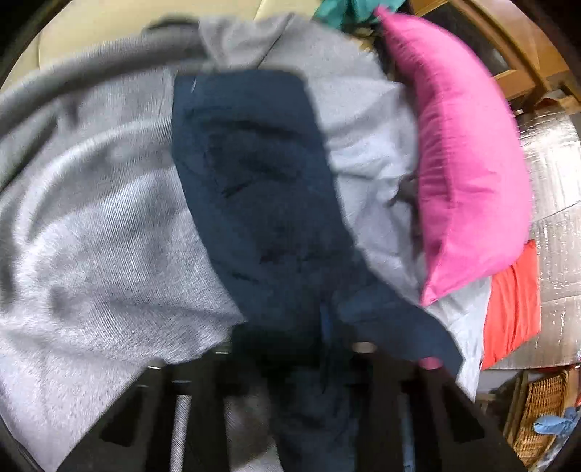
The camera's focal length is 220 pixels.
farther target (the point at (331, 122), the point at (361, 302)):
point at (331, 122)
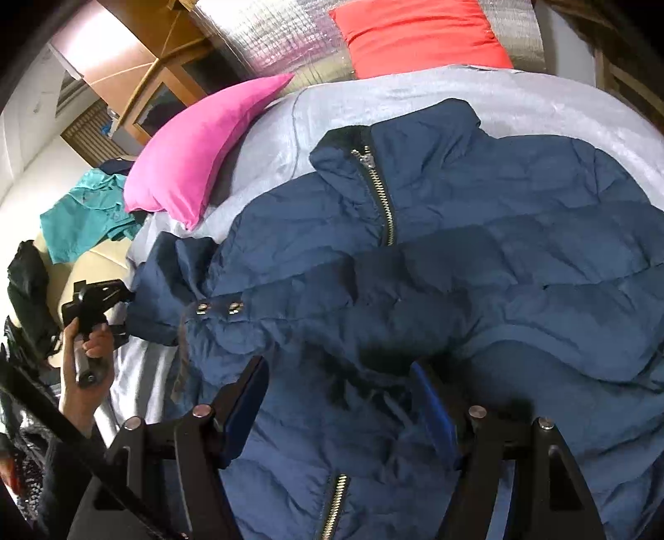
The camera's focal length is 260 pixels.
farther target (the point at (464, 416), the point at (506, 289)):
point at (506, 289)
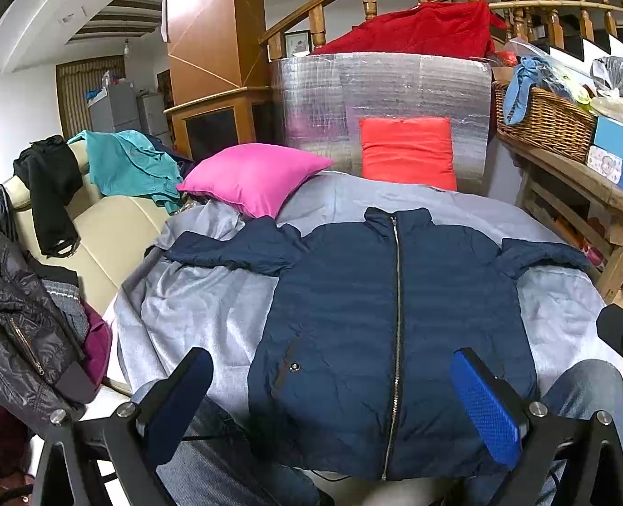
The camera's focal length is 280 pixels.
farther target (the point at (485, 222), the point at (498, 251)):
point at (485, 222)
